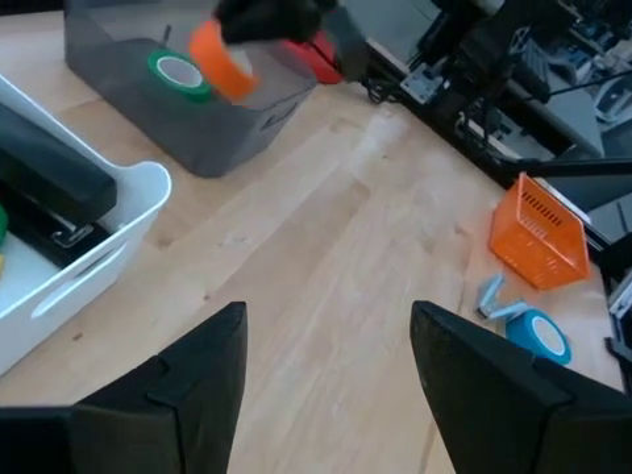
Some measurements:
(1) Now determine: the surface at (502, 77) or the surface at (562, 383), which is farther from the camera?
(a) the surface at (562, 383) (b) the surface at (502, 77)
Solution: (b)
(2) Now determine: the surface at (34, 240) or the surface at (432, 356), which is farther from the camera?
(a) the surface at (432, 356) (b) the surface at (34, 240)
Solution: (b)
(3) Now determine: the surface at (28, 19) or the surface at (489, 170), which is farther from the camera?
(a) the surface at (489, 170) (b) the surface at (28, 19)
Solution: (a)
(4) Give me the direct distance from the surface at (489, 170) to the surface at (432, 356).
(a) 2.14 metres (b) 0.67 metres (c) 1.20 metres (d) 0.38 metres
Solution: (b)
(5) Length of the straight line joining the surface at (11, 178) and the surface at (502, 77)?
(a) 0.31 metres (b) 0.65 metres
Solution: (b)
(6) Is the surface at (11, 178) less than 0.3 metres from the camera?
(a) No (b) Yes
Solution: (b)
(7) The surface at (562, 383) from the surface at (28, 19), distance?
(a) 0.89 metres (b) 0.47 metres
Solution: (b)
